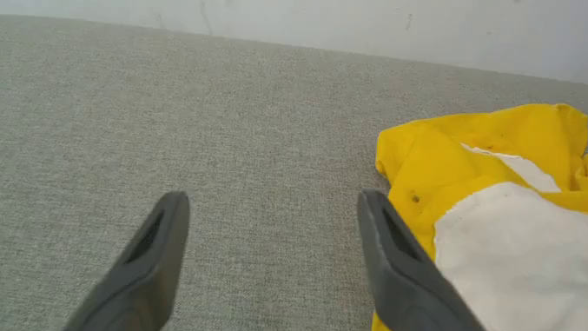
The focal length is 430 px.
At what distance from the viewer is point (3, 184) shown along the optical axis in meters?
0.227

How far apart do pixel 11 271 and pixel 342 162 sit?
0.595 ft

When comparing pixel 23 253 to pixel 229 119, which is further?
pixel 229 119

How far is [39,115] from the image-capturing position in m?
0.274

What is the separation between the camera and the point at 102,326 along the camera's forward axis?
0.068m

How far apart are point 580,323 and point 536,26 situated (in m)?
0.501

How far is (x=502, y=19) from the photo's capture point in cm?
54.1

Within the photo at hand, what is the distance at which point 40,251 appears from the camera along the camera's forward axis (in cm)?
19.9

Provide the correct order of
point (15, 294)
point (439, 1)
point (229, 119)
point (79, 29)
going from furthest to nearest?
1. point (439, 1)
2. point (79, 29)
3. point (229, 119)
4. point (15, 294)

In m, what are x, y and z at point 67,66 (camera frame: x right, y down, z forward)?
(-0.178, -0.078, 0.330)

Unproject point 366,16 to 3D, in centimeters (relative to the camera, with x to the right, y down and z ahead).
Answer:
(9.2, -19.1, 54.5)

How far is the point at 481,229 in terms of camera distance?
6.84 inches

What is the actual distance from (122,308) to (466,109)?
1.088 feet

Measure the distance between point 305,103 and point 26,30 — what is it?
26.8cm

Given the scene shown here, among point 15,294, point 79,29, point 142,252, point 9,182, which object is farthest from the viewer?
point 79,29

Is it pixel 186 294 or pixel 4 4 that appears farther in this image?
pixel 4 4

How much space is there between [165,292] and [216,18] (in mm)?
520

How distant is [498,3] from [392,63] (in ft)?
0.733

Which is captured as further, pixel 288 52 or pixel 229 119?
pixel 288 52

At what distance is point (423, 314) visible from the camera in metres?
0.073

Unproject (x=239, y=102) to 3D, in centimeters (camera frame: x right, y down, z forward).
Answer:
(-4.0, -4.5, 31.0)

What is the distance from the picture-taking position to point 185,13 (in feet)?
1.792

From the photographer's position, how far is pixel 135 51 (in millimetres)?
363
